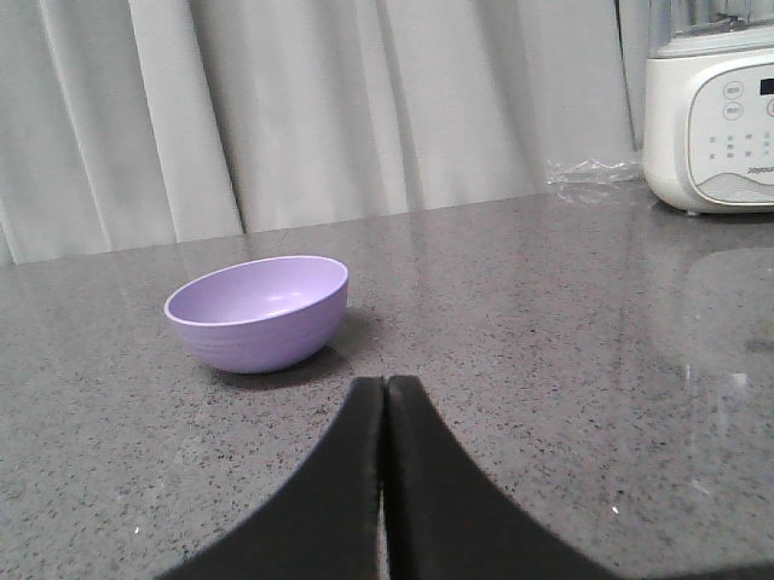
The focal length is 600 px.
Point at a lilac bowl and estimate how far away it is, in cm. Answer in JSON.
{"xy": [275, 331], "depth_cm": 38.7}
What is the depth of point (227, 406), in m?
0.398
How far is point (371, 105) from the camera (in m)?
0.818
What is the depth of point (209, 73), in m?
0.795
